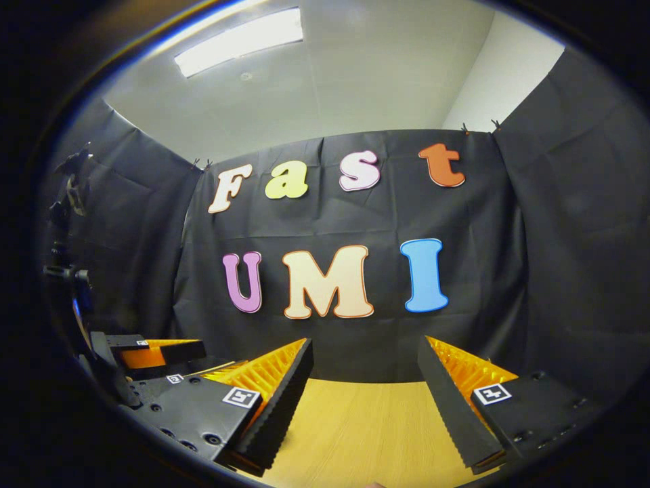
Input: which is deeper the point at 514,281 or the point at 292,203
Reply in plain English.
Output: The point at 292,203 is farther.
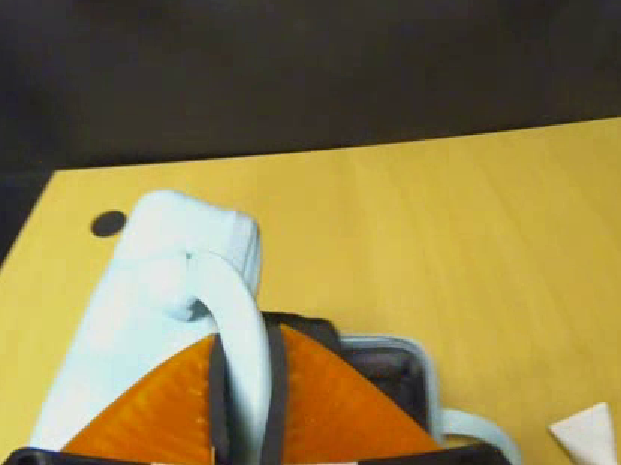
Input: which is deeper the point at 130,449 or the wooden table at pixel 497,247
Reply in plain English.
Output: The wooden table at pixel 497,247 is farther.
